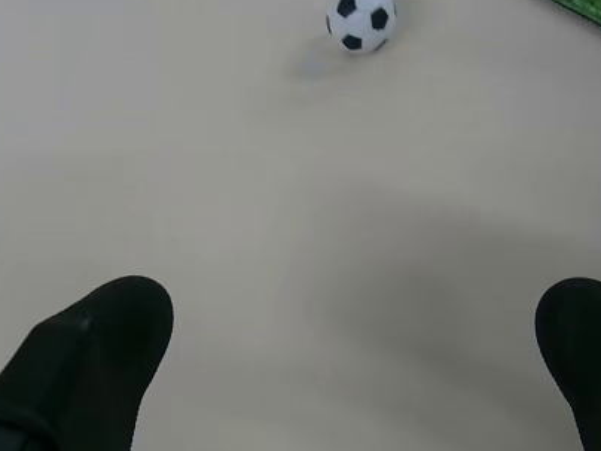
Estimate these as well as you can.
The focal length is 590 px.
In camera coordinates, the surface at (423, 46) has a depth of 21.1 centimetres.
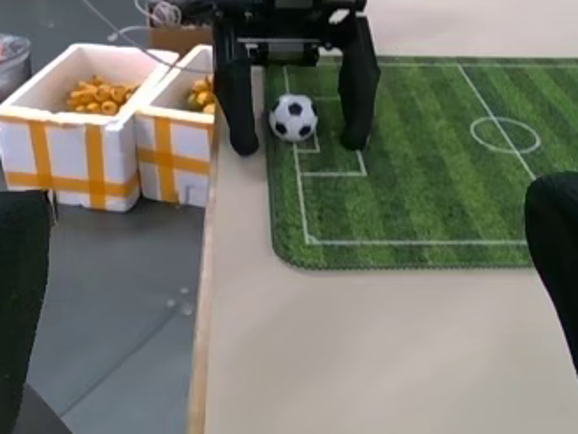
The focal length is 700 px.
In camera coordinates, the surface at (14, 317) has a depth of 8.6 centimetres.
